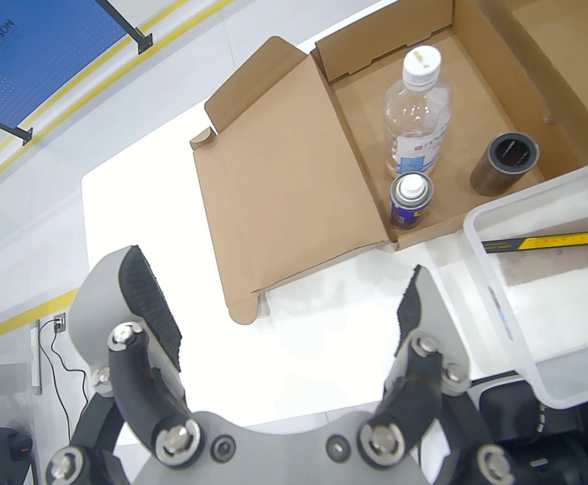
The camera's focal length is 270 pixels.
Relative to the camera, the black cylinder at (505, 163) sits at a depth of 32cm.
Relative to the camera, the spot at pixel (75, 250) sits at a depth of 174cm.
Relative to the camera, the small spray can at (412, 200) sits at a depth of 29cm.
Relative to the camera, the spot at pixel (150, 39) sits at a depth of 199cm.
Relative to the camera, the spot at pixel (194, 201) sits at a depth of 51cm.
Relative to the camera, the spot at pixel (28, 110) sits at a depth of 219cm.
